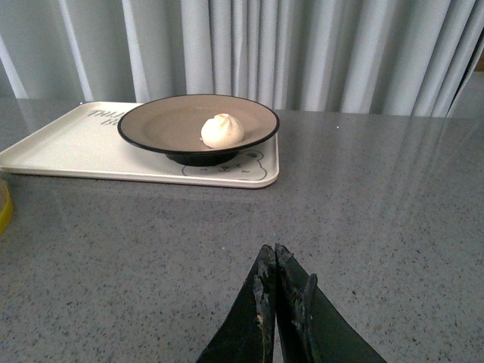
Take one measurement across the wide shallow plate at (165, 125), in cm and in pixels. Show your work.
True size ≈ 21.3 cm
Opposite edges: (118, 130), (277, 130)
Size in the image = 277 − 118 = 159 px
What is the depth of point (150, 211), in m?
0.336
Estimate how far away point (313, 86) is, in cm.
62.7
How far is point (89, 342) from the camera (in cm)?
20.7
